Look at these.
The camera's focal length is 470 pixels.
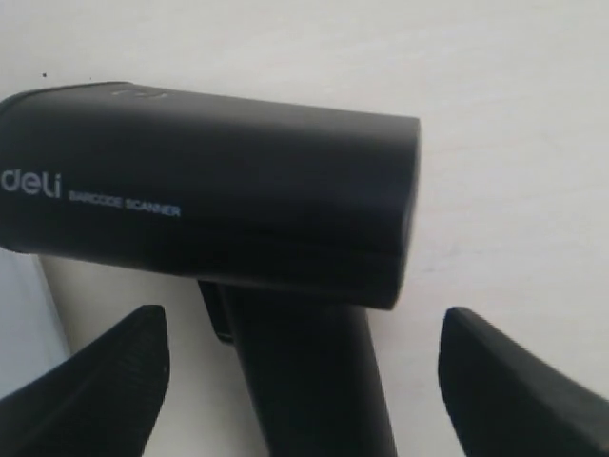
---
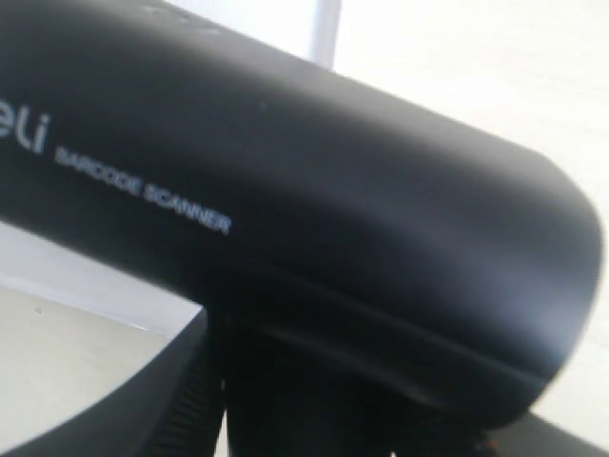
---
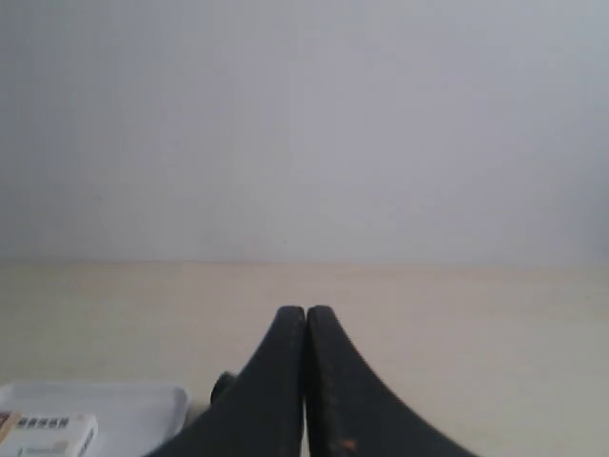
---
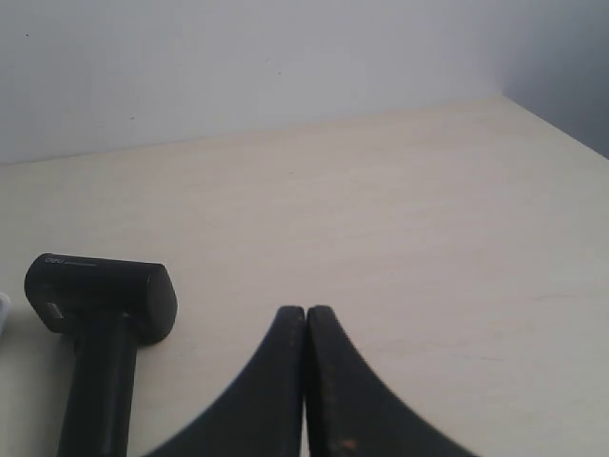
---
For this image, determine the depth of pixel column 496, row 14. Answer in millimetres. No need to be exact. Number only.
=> 675
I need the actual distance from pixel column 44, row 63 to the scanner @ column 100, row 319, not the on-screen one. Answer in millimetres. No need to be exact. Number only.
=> 408
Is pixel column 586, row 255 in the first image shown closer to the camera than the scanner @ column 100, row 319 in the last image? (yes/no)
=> Yes
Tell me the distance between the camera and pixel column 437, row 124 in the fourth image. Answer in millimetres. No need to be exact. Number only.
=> 664
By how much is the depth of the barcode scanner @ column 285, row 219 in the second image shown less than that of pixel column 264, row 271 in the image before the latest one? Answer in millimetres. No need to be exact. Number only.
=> 775
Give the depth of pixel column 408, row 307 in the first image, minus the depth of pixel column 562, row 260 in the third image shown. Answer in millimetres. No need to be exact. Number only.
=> -646
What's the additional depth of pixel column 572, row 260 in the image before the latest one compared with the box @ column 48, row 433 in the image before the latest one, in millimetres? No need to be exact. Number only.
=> 303
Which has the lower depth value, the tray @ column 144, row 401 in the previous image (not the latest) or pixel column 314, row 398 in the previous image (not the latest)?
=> pixel column 314, row 398 in the previous image (not the latest)
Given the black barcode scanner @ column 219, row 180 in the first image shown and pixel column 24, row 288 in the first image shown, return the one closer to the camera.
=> black barcode scanner @ column 219, row 180 in the first image shown
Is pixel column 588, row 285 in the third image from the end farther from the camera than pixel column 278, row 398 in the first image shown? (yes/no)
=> No
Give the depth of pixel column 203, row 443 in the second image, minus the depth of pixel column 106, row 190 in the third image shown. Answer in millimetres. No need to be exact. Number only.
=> -749
